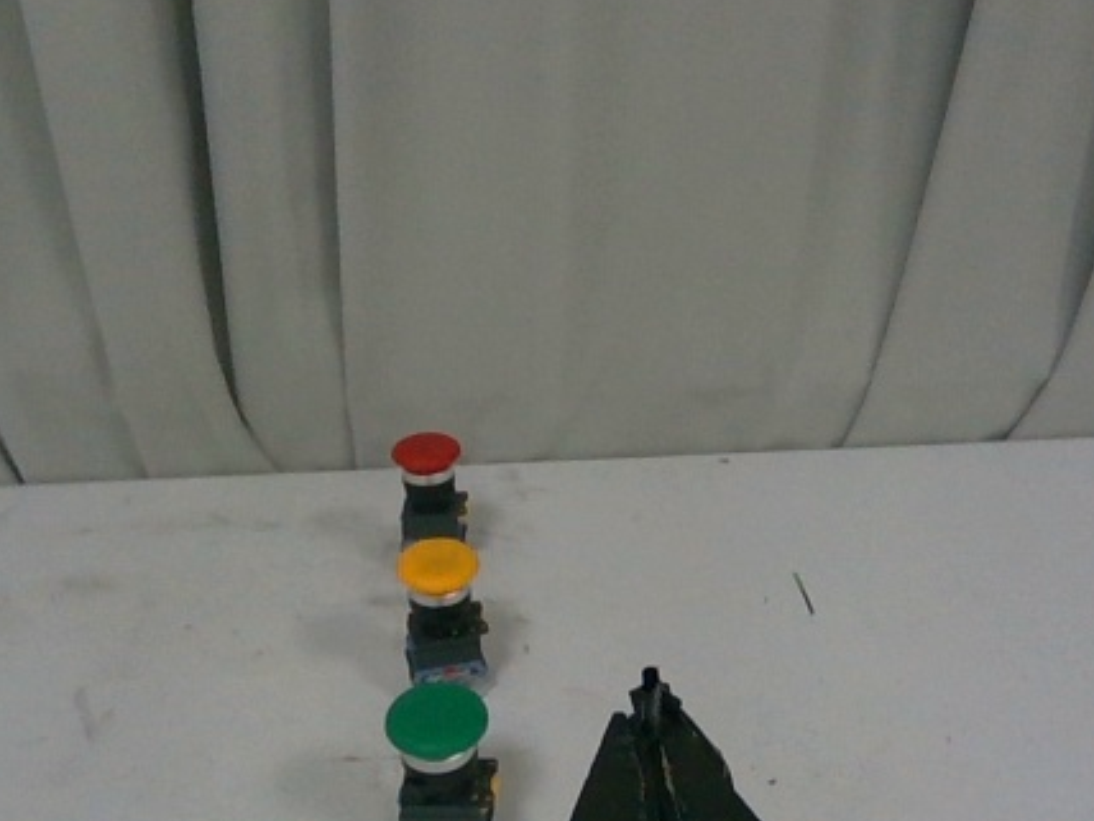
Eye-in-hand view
Would the green button at <443, 719> need a longer hook than the red-capped button at <425, 453> to pull it in to the camera?
Answer: No
Dragging both straight at the camera, does the green button at <443, 719> reach it before the red-capped button at <425, 453>?
Answer: Yes
